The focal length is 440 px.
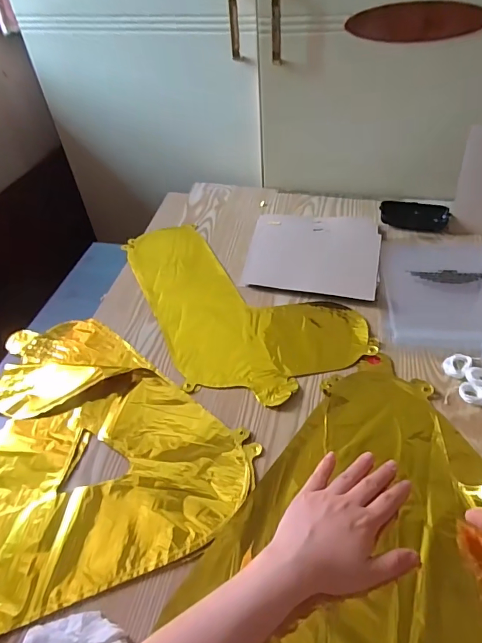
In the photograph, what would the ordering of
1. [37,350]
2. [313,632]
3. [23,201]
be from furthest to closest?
[23,201]
[37,350]
[313,632]

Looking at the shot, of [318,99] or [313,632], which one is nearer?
[313,632]

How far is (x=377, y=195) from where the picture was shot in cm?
81.7

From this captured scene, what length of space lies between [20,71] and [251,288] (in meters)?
0.850

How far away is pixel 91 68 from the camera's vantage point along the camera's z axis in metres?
1.001

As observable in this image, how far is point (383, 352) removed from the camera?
55.8 cm

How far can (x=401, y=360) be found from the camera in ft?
1.799

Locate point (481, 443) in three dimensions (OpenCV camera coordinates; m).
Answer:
(0.258, 0.130, 0.466)

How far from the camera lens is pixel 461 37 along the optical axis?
0.638 metres

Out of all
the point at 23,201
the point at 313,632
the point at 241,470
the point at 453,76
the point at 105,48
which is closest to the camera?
the point at 313,632

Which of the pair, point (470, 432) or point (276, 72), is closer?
point (470, 432)

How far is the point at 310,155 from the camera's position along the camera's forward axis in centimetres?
79.8

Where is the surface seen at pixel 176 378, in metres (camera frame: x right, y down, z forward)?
(-0.081, 0.072, 0.549)

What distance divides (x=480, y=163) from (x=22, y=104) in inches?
40.51

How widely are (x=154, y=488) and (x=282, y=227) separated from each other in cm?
47.0

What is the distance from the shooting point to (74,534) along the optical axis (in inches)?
16.70

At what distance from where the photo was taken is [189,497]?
43.7cm

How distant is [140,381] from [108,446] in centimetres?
9.2

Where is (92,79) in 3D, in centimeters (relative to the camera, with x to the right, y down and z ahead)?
(-34.6, -56.4, 101.4)

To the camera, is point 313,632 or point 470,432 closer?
point 313,632

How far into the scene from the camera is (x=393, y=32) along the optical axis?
649 millimetres

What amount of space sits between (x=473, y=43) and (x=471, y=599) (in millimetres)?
715

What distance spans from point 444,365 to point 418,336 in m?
0.056
